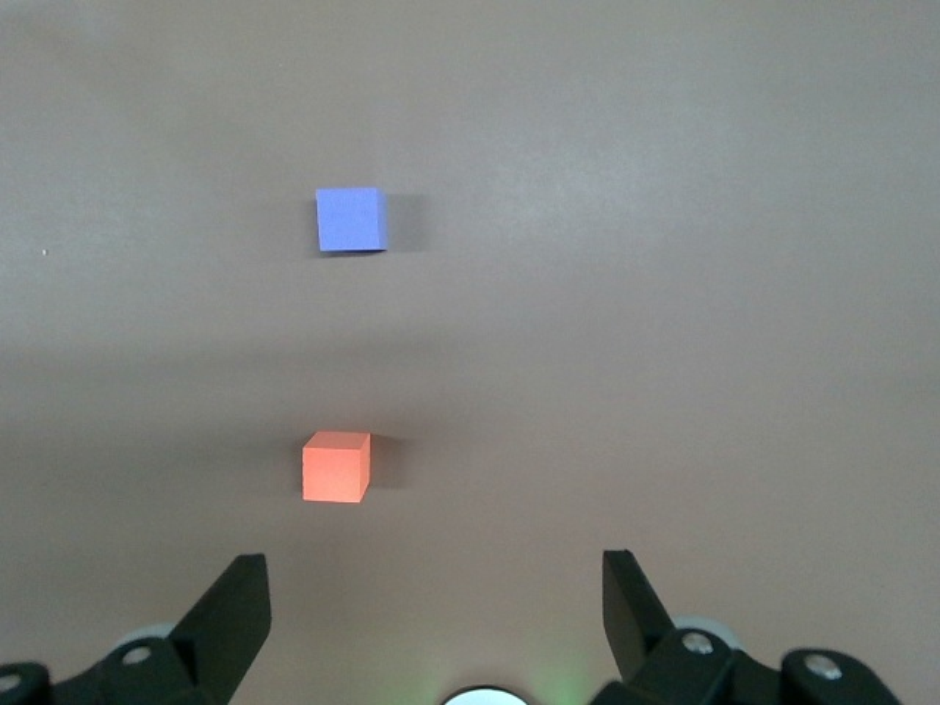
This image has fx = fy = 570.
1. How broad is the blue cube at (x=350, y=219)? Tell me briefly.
Maybe 2.6 inches.
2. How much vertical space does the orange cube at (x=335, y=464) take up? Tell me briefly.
I'd say 2.7 inches.
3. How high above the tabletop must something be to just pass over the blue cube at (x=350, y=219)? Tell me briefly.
It reaches 2.4 inches.
